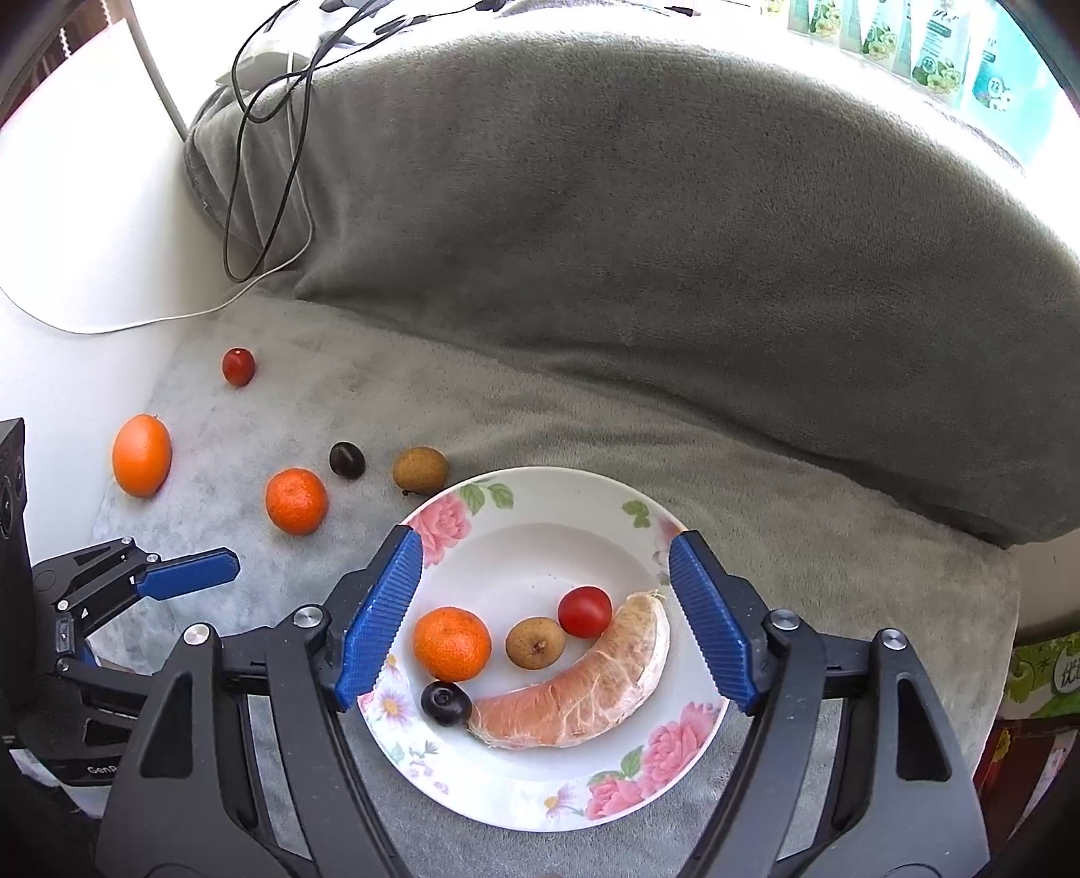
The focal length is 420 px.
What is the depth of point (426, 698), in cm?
15.8
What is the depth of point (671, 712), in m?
0.149
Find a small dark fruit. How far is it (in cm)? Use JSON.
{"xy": [444, 702], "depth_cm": 15.5}
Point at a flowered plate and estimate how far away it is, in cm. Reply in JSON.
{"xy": [511, 537], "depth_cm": 20.2}
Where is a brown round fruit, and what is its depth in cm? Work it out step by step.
Position in the image: (422, 471)
Endpoints: (420, 446), (420, 494)
Apparent span = 494 - 446 = 48 px
Actual span ~ 2.6 cm
Distance = focal length * actual span / apparent span = 420 * 2.6 / 48 = 22.8 cm
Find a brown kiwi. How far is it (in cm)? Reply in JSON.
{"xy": [534, 641], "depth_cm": 16.6}
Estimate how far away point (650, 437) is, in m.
0.228
